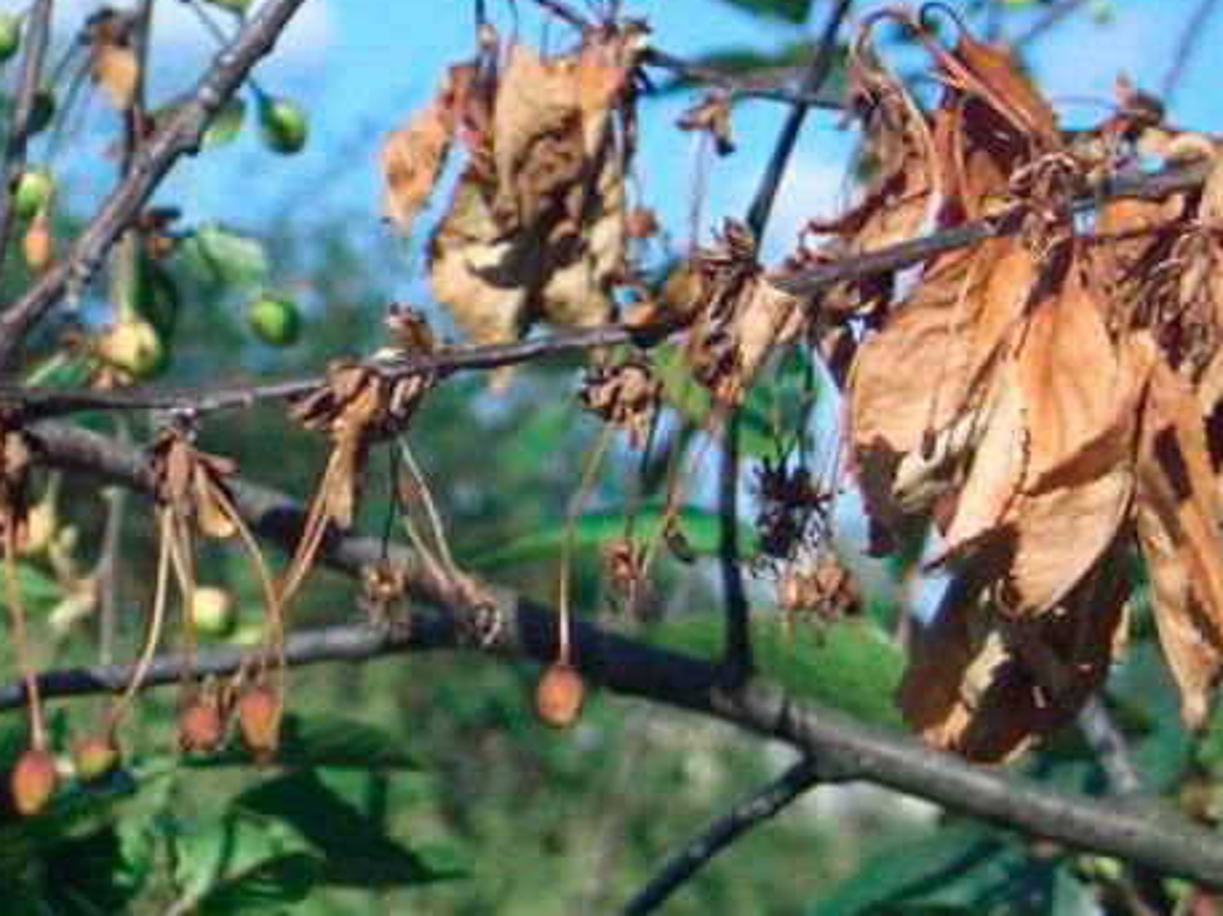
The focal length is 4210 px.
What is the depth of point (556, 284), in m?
0.83
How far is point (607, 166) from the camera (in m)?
0.82
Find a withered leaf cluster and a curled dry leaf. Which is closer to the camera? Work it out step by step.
Withered leaf cluster: at (524, 182), depth ~ 81.2 cm
Curled dry leaf: at (1186, 543), depth ~ 61.9 cm
Comparison: 61.9 < 81.2
Closer to the camera: curled dry leaf
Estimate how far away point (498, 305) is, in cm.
83.1
